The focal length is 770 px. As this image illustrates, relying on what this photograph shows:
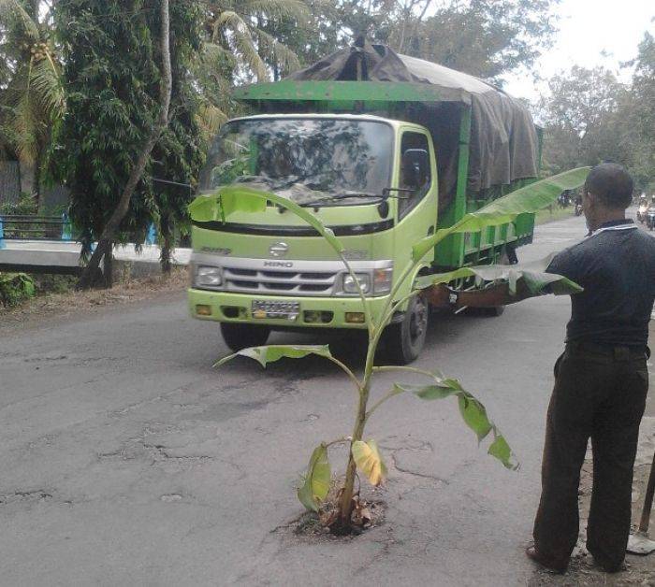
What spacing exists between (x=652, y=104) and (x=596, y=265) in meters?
34.3

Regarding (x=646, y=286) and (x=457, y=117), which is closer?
(x=646, y=286)

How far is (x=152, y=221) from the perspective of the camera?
13.0 metres

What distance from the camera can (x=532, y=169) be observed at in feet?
34.3

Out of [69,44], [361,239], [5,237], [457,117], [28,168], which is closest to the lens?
[361,239]

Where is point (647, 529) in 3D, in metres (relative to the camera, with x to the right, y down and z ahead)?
(1.65, 1.22, 3.98)

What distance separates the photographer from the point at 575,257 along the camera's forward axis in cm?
336

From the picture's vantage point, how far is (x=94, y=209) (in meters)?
12.6

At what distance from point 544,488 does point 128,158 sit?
9.82 m

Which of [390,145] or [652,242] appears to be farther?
[390,145]

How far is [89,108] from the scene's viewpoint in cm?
1168

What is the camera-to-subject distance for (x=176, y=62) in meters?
12.7

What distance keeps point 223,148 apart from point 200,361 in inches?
82.7

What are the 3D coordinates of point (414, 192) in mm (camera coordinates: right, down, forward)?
(809, -939, 7148)

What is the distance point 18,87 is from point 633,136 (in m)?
34.0

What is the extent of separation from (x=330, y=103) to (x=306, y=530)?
5.23m

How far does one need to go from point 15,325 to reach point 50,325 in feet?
1.57

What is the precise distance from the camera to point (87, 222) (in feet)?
42.0

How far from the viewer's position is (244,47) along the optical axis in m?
20.8

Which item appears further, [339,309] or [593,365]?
[339,309]

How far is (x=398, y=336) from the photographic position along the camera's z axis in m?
7.25

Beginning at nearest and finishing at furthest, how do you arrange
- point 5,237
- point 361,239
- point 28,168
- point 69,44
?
1. point 361,239
2. point 69,44
3. point 5,237
4. point 28,168

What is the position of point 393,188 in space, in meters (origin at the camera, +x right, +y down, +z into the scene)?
(0.57, -0.91, 6.71)
